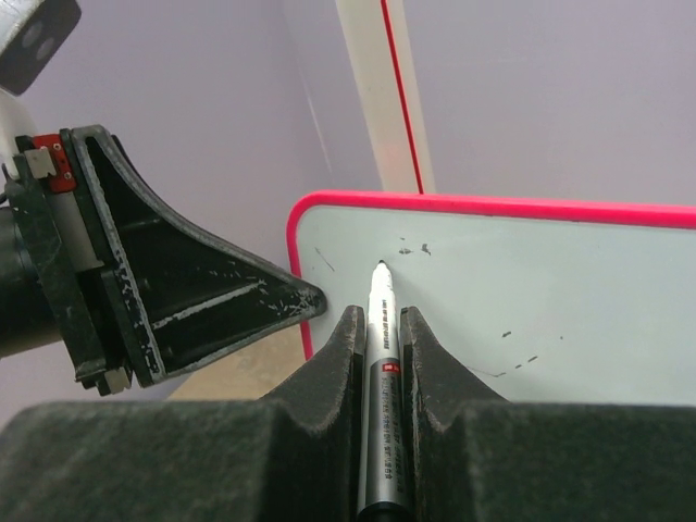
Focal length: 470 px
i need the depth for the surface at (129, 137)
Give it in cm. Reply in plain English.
The camera sees the surface at (129, 137) at a depth of 53.2 cm.
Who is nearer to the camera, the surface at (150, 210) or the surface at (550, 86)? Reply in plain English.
Of the two, the surface at (150, 210) and the surface at (550, 86), the one nearest the camera is the surface at (150, 210).
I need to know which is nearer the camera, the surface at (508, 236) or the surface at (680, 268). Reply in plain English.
Checking the surface at (508, 236) against the surface at (680, 268), the one with less depth is the surface at (680, 268).
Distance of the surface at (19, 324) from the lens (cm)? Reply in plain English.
As far as I can tell, the surface at (19, 324) is 17.3 cm from the camera.
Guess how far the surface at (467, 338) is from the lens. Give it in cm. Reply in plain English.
The depth of the surface at (467, 338) is 20.2 cm.
